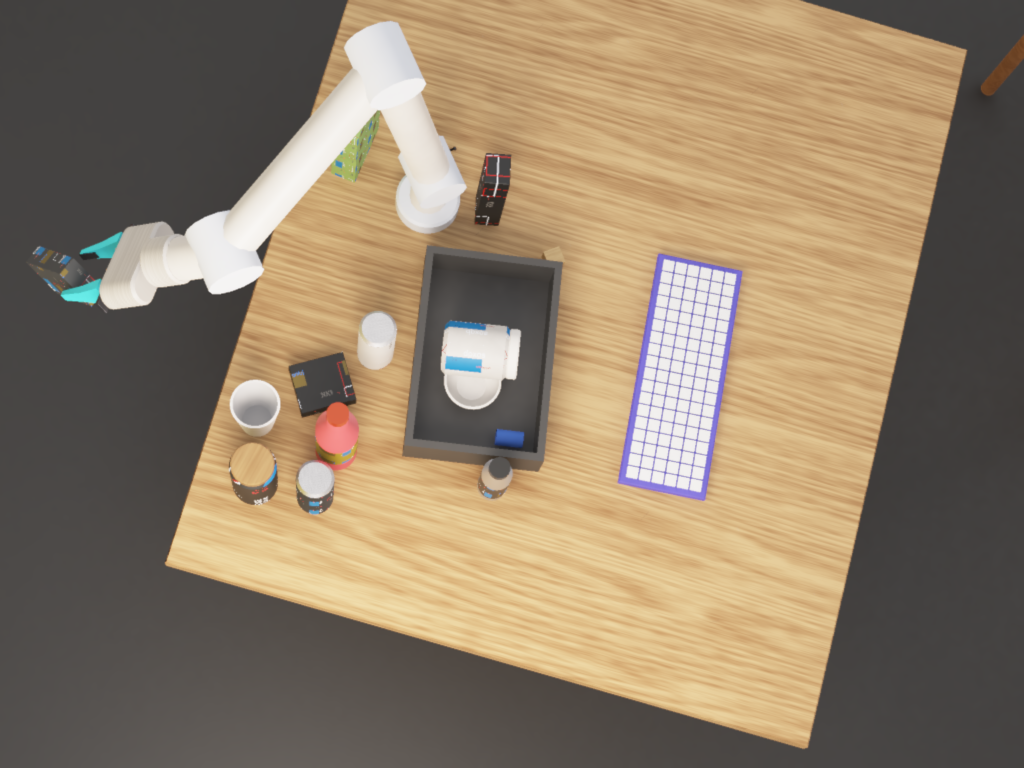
Q: what depth is the cylinder at pixel (509, 438) at
Use a full sentence.
A: Along the camera's viewing axis, the cylinder at pixel (509, 438) is 284 cm out.
Q: The spot at pixel (406, 99) vs the keyboard at pixel (680, 377), which is nearer the lens? Use a full sentence.
A: In this photo, of the spot at pixel (406, 99) and the keyboard at pixel (680, 377), the one closer to the camera is the spot at pixel (406, 99).
Q: Which lies at the greater depth: the spot at pixel (572, 347) or the spot at pixel (97, 294)? Use a full sentence.
A: Ranking the spot at pixel (572, 347) and the spot at pixel (97, 294) by depth, the farther comes out as the spot at pixel (572, 347).
Q: Please tell me the depth of the box at pixel (59, 270) as seen from the camera. Use a full sentence.
A: From where the picture was taken, the box at pixel (59, 270) is about 253 cm away.
Q: Give an estimate of the distance between the box at pixel (59, 270) and the jar at pixel (480, 350). Use a full sentence.
A: A string stretched from the box at pixel (59, 270) to the jar at pixel (480, 350) would measure 60 cm.
Q: How far apart, point to point, are the keyboard at pixel (680, 377) and the cylinder at pixel (509, 438)? Use a full sentence.
A: Going straight from the keyboard at pixel (680, 377) to the cylinder at pixel (509, 438) covers 27 cm.
Q: What's the depth of the jar at pixel (480, 350) in this frame? Use a full sentence.
A: Along the camera's viewing axis, the jar at pixel (480, 350) is 278 cm out.
Q: Depth reading at the spot at pixel (45, 256)? Use a full sentence.
A: The distance from the camera to the spot at pixel (45, 256) is 257 cm.
